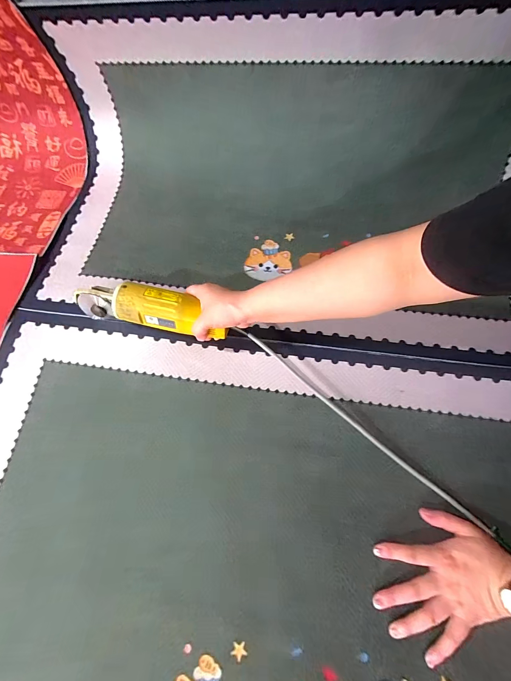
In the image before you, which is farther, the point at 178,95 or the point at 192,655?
the point at 178,95

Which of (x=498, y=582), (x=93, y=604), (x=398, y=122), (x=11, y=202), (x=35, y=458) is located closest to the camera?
(x=498, y=582)

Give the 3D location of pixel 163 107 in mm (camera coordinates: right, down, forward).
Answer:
(-170, -427, 533)

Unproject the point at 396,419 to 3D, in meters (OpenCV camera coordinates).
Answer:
(0.201, 0.113, 0.415)

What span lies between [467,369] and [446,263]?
0.816 feet

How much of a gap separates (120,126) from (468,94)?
0.614 m

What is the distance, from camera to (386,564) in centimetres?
35.6

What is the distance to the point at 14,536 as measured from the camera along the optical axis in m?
0.383

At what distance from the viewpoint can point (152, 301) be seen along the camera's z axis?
16.46 inches

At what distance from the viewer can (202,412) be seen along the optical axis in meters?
0.432

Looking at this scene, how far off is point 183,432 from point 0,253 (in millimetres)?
479

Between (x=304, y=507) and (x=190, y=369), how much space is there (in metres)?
0.252

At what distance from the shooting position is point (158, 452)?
1.331 feet

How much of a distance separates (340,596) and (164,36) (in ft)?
2.703

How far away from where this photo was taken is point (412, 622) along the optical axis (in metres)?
0.331

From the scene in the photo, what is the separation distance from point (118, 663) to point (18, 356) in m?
0.432

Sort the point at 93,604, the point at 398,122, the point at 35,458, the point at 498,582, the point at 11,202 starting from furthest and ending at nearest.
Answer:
1. the point at 11,202
2. the point at 398,122
3. the point at 35,458
4. the point at 93,604
5. the point at 498,582

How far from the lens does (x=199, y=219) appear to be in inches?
21.71

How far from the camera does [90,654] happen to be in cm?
34.3

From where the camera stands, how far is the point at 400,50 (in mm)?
428

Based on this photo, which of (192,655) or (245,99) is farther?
(245,99)

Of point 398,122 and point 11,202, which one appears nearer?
point 398,122

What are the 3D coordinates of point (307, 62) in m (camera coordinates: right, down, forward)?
(0.081, -0.438, 0.457)
